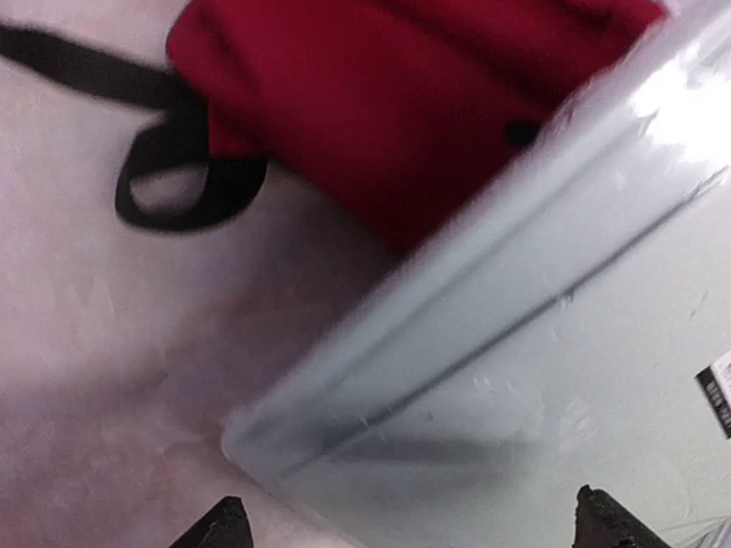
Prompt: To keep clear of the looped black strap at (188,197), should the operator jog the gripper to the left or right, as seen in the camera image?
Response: right

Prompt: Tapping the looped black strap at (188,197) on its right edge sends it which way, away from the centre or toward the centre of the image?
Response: away from the centre

